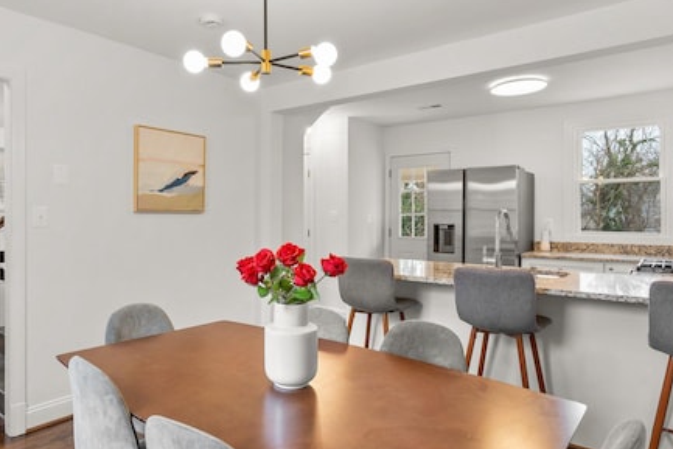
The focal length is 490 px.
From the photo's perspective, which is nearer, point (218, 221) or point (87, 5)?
point (87, 5)

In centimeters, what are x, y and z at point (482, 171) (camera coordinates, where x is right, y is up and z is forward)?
(144, 53, 502)

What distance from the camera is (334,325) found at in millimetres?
2344

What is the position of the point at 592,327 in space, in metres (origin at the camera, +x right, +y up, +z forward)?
(1.31, -0.53, 2.64)

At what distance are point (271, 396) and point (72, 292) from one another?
202cm

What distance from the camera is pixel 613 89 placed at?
461 cm

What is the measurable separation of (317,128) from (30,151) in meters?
3.52

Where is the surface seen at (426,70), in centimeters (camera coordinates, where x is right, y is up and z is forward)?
(60, 104, 336)

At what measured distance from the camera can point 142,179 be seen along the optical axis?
3283 millimetres

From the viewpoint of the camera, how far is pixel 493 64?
3097 millimetres

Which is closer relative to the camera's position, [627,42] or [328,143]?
[627,42]

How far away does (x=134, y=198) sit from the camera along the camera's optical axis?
325 cm

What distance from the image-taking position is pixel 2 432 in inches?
104

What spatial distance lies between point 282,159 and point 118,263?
1685mm

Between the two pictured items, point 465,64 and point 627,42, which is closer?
point 627,42

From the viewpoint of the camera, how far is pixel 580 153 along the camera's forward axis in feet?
16.9

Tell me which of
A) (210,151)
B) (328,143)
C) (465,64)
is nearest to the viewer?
(465,64)

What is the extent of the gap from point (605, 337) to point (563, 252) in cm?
259

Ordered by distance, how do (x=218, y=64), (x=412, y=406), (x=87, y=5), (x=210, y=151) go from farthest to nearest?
(x=210, y=151)
(x=87, y=5)
(x=218, y=64)
(x=412, y=406)

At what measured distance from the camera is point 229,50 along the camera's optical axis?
1774mm

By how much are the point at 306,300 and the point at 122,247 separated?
2.14m

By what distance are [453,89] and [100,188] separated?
3090mm

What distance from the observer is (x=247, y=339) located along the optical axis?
2123 millimetres
